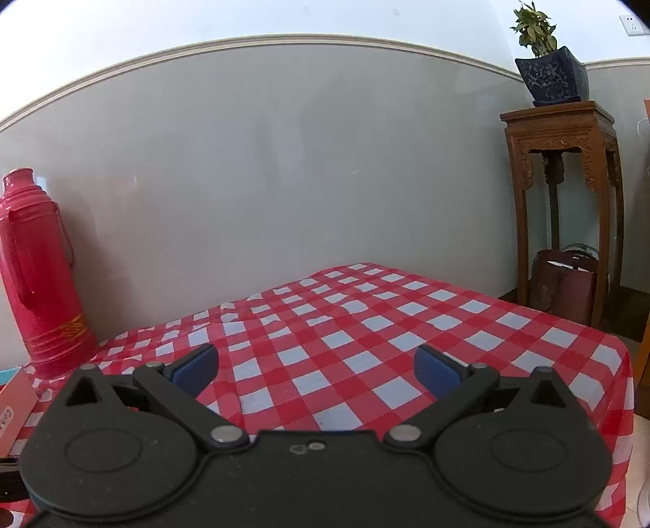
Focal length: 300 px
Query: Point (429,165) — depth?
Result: 68.9 cm.
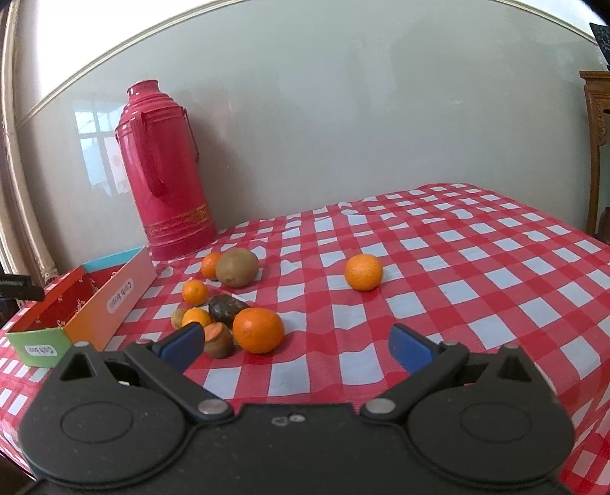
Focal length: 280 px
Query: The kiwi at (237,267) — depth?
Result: 32.6 cm.
